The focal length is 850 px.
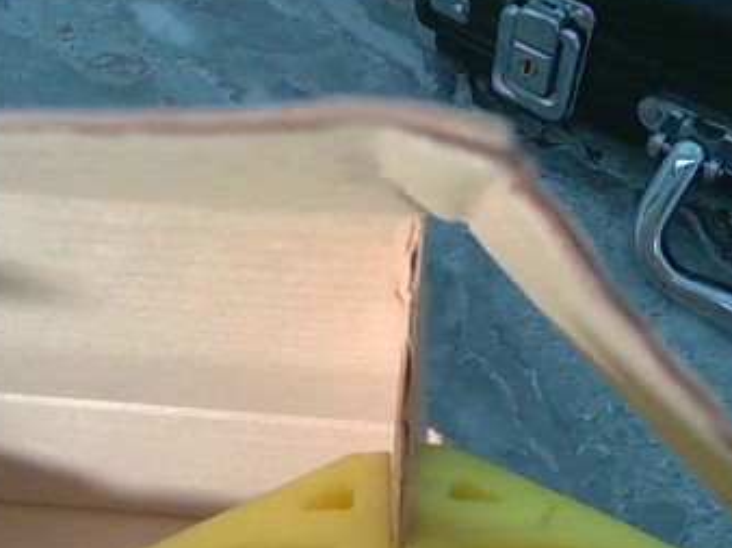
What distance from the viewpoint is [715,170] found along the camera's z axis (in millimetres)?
206

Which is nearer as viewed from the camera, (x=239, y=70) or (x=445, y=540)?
(x=445, y=540)

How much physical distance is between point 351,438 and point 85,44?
202 millimetres

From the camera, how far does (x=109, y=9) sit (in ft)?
0.977

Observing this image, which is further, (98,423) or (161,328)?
(98,423)

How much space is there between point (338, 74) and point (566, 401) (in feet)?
0.429

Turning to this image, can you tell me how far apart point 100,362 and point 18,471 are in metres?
0.053

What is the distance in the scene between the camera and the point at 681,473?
19.5 cm

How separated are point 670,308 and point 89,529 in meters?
0.148

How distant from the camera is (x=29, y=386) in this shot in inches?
5.58

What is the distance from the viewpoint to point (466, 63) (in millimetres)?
262

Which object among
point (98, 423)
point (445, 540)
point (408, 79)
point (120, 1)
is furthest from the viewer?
point (120, 1)

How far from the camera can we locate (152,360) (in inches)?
5.10

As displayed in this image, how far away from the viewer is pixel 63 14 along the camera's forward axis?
0.297 metres

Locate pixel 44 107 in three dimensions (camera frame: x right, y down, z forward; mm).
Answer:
(-104, -54, 270)

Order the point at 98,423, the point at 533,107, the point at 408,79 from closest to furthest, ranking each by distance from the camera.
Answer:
the point at 98,423, the point at 533,107, the point at 408,79

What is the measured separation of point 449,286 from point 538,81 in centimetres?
6.4

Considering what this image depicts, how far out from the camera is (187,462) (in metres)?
0.159

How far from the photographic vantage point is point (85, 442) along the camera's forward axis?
157 millimetres

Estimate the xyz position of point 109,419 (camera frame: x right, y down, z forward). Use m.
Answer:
(-0.044, 0.024, 0.148)

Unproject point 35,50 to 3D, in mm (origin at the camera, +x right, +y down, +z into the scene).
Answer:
(-114, -77, 286)

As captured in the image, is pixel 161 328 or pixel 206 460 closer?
pixel 161 328

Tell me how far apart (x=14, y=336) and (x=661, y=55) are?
0.165m
